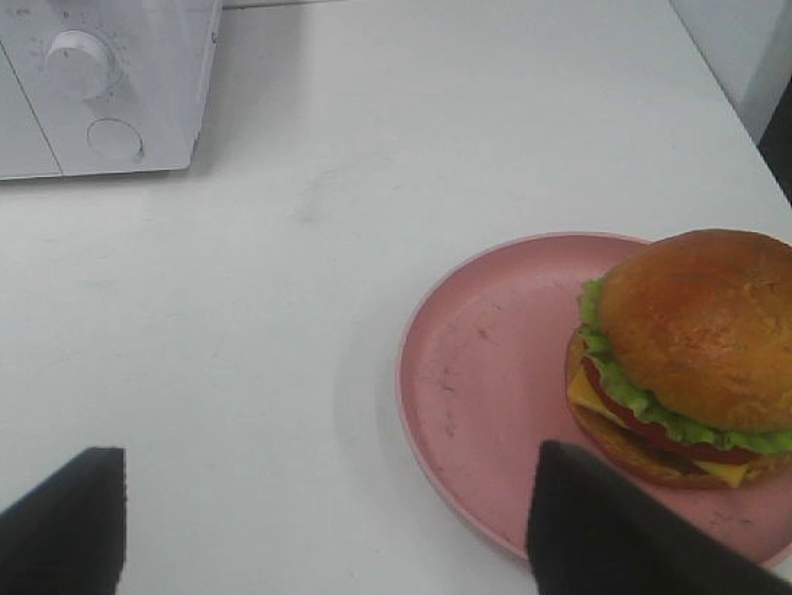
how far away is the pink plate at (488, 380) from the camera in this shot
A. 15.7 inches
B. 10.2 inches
A
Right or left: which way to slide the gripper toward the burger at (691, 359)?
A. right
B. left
A
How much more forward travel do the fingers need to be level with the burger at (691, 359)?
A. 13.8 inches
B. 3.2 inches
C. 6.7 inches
C
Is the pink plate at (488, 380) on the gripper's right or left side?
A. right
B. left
A
